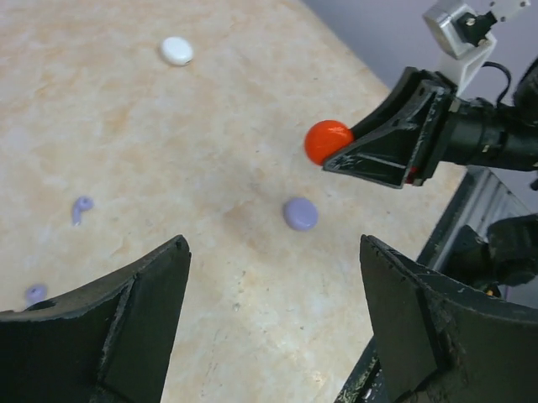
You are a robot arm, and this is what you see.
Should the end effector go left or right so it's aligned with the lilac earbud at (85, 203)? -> Left
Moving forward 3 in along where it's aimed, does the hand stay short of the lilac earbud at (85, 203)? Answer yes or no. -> Yes
